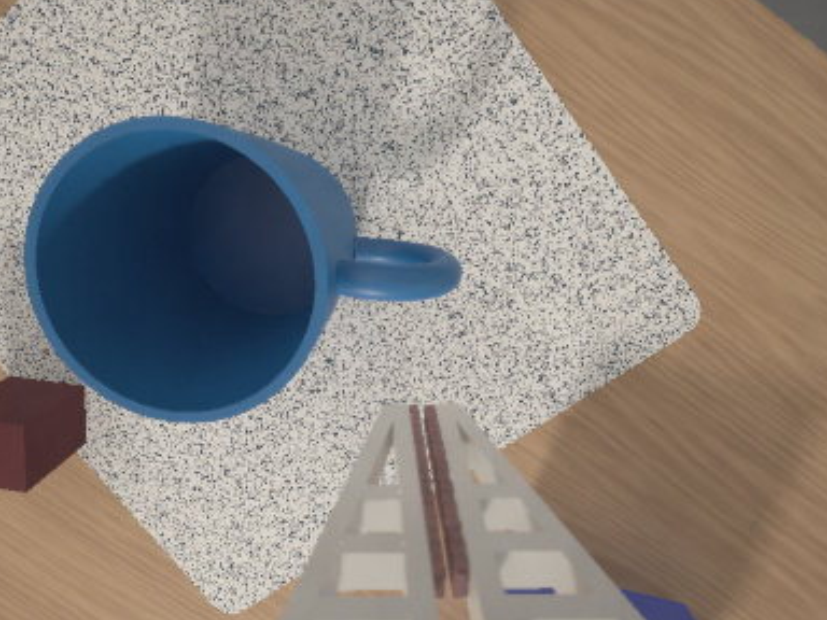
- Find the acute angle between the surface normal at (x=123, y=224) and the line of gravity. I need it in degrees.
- 89°
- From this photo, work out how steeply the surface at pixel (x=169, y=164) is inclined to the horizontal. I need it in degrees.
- 88°
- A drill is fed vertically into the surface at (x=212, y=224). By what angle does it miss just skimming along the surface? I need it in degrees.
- 90°
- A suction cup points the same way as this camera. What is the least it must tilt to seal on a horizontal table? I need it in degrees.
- 15°
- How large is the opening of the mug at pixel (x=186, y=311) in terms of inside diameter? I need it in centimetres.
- 7.0 centimetres
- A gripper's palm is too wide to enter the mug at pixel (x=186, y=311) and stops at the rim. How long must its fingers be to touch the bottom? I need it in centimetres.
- 8.5 centimetres
